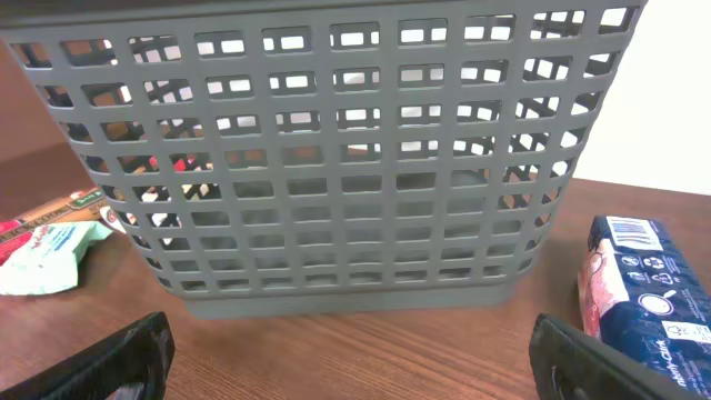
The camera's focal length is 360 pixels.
How far is the surface at (451,248) from where the picture was taken, in metres? Reply in plain English.

Looks like 0.270 m.

Checking: how far is the surface at (214,270) from my camera right now, in metres? Reply in plain English.

0.281 m.

Out of the surface at (117,263) and the surface at (576,299), which one is the farther away? Reply in plain English.

The surface at (117,263) is more distant.

